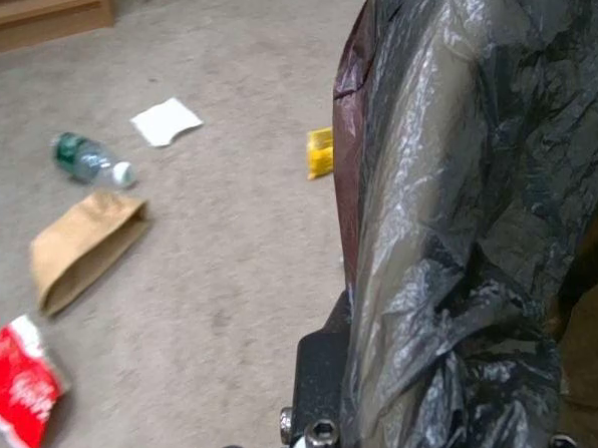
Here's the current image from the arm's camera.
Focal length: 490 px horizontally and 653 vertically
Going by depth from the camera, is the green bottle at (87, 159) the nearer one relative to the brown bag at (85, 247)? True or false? false
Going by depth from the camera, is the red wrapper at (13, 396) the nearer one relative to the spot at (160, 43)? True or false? true
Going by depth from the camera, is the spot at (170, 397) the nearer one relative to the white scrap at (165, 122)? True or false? true
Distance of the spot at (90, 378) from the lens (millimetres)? The camera is 649 mm from the spot at (90, 378).
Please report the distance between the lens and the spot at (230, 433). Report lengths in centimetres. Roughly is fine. Roughly 57 cm.
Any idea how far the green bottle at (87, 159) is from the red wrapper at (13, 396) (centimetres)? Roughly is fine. Estimated: 39 cm.
